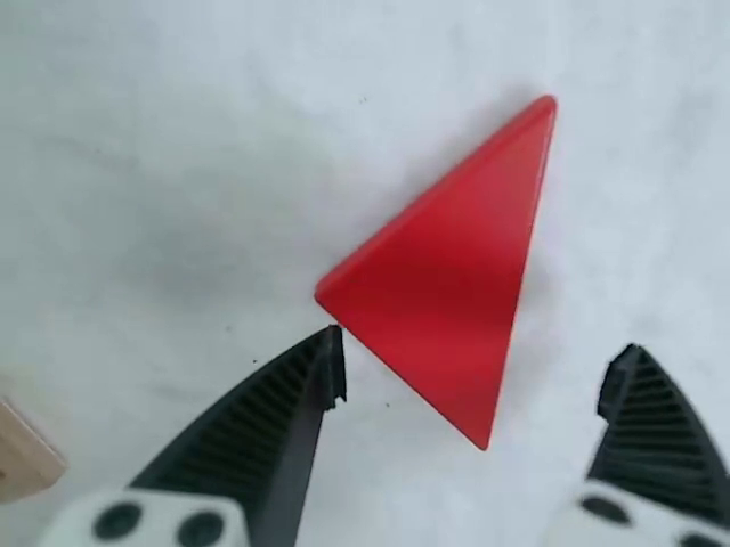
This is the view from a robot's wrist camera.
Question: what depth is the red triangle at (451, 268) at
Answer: Roughly 118mm.

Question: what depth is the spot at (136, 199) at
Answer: Roughly 123mm.

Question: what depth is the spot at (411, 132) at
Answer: Roughly 112mm.

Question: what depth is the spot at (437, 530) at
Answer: Roughly 176mm.

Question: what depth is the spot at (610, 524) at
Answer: Roughly 72mm.

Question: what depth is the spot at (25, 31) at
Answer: Roughly 106mm.

